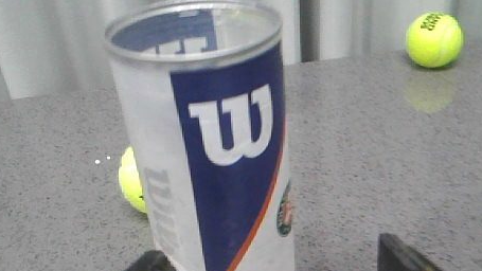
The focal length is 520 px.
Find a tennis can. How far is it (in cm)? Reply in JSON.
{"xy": [197, 69], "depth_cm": 19.1}
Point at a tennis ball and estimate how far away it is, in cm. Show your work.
Pixel: (435, 37)
Edge pixels: (406, 39), (463, 39)
Apparent size = 463 - 406 = 57 px
Real size ~ 6.6 cm
Depth = focal length * real size / apparent size = 520 * 6.6 / 57 = 60.2 cm
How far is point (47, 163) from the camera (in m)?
0.53
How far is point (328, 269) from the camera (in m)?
0.38
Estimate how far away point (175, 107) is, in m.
0.20
